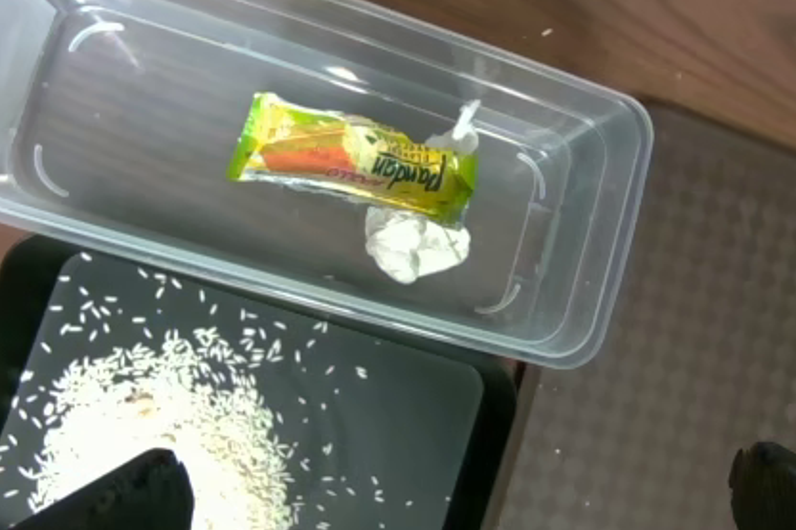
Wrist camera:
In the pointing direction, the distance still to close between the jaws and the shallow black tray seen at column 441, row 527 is 19.3cm.
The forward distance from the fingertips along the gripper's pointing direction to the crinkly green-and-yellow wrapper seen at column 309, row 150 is 25.8cm.
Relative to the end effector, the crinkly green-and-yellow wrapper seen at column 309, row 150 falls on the left.
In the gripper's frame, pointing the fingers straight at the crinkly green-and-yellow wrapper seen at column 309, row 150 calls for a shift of 7.9cm left and 2.3cm down.
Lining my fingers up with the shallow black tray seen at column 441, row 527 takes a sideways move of 0.9cm left.
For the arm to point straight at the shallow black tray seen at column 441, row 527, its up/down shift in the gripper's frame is 23.5cm down.
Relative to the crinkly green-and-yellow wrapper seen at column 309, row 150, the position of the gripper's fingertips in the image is lower.
